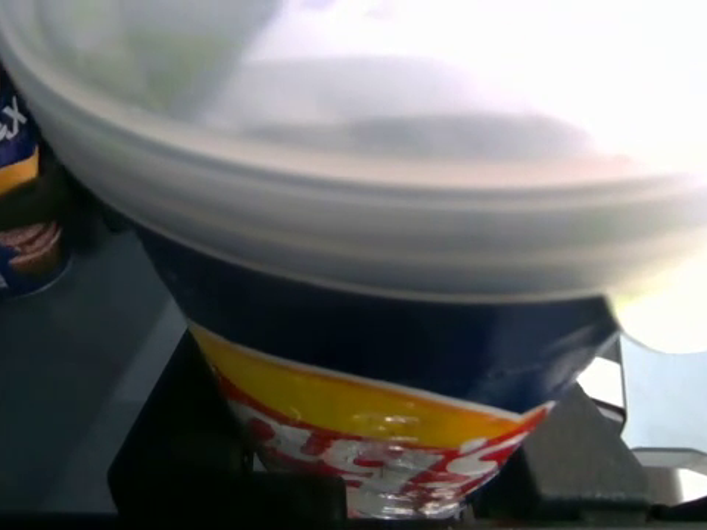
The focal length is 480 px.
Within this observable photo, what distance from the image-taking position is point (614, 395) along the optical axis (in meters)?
0.473

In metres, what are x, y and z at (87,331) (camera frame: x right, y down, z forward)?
(-0.170, 0.043, 0.292)

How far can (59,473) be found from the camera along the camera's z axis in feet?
0.788

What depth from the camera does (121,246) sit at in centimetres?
33.9

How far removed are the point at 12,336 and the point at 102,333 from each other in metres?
0.053

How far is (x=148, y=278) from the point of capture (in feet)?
1.078

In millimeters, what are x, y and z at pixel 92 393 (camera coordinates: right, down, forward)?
(-154, 76, 269)

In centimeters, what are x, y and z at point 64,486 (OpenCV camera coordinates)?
(-15.2, 11.7, 23.7)

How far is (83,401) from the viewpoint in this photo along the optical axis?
265 mm

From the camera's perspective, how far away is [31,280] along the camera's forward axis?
27.8 centimetres

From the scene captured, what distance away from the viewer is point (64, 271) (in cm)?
29.8

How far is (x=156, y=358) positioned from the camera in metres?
0.295

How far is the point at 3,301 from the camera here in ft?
0.944
